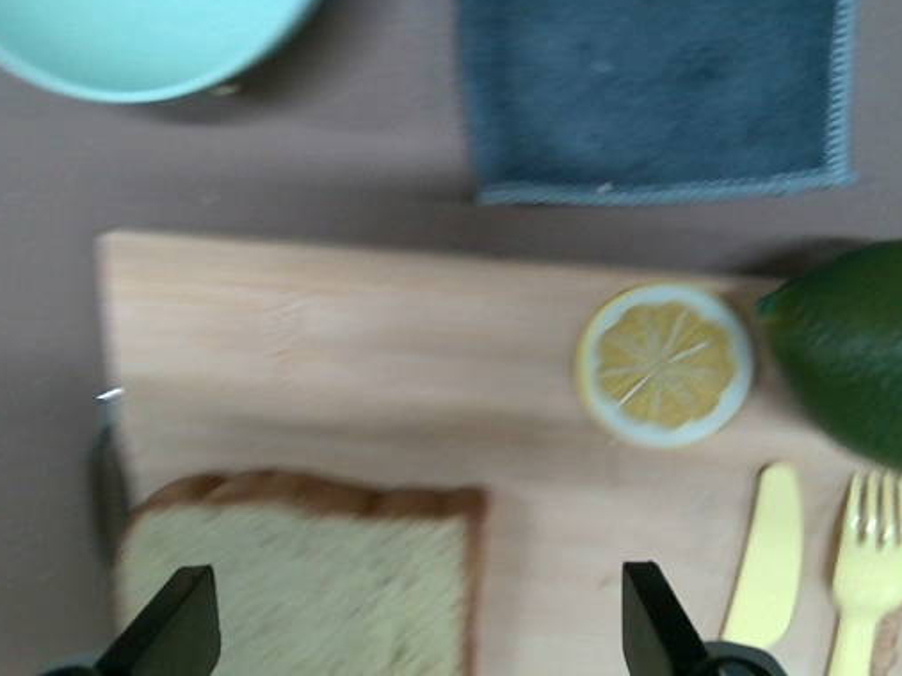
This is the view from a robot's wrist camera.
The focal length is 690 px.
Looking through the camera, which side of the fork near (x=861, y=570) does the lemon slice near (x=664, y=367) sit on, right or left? left
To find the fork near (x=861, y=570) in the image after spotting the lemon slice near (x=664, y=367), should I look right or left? right
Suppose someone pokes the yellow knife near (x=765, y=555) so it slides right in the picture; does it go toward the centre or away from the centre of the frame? away from the centre
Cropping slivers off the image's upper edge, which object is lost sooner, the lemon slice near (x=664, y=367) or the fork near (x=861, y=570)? the lemon slice
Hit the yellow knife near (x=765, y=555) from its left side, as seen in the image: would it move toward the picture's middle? no
